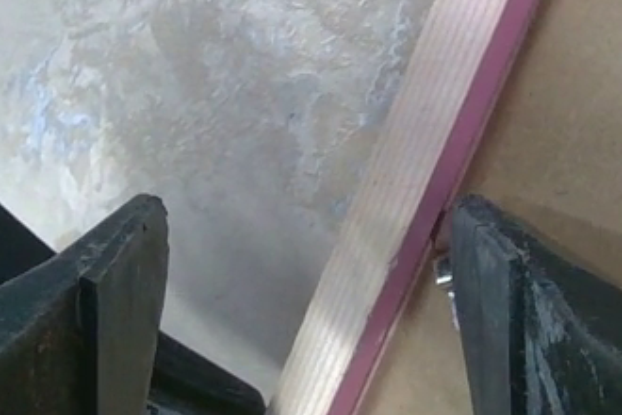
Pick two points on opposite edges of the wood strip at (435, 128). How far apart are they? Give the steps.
Real size ≈ 1.8 cm
Endpoints: (390, 109), (474, 144)
Size in the image = √((474 - 390)² + (144 - 109)²) = 91 px
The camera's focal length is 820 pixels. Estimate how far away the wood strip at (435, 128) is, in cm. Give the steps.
Distance = focal length × real size / size in the image = 820 × 1.8 / 91 = 16.2 cm
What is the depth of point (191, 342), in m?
0.229
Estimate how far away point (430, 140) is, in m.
0.153
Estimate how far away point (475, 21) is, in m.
0.148
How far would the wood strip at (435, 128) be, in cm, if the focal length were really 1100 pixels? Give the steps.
Distance = focal length × real size / size in the image = 1100 × 1.8 / 91 = 21.8 cm
